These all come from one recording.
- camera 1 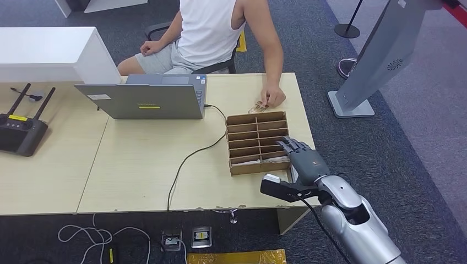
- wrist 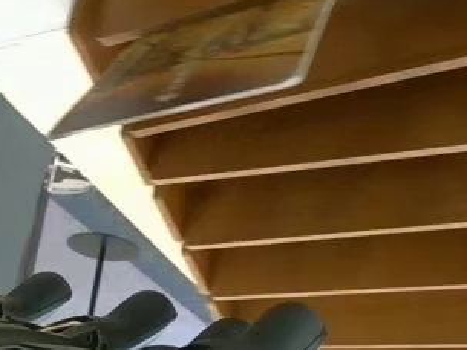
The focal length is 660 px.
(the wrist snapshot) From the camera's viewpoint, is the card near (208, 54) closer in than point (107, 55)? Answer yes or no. Yes.
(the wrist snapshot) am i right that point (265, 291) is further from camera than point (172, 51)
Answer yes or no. Yes.
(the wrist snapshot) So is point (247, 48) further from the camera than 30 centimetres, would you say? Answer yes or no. No.
